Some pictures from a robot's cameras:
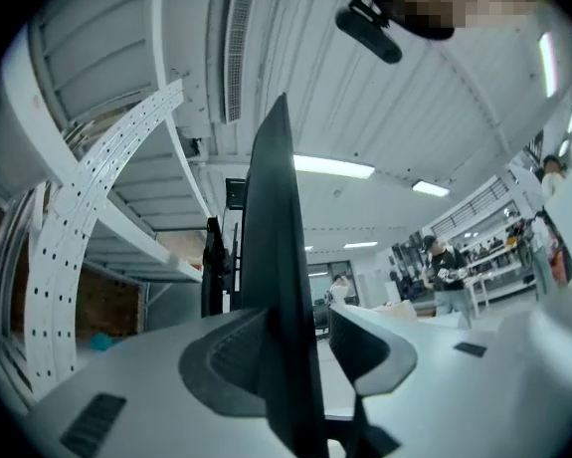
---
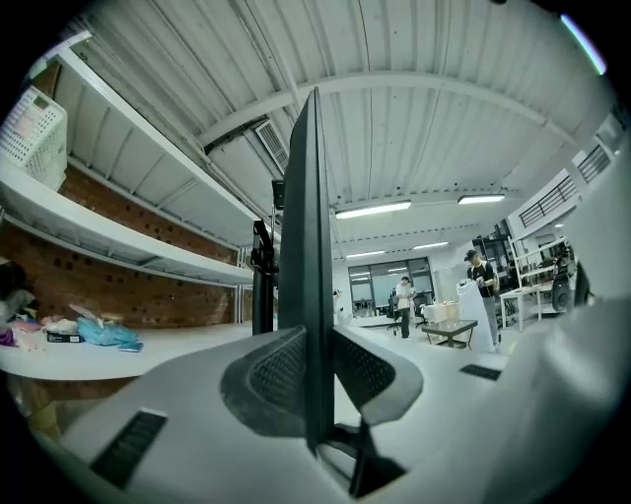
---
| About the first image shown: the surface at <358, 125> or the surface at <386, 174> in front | surface at <358, 125> |
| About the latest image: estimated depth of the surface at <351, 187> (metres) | 2.20 |
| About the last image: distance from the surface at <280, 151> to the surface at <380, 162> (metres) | 1.30 |
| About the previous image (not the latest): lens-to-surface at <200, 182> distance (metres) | 1.52 |
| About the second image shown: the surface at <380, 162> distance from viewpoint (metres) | 1.73 |
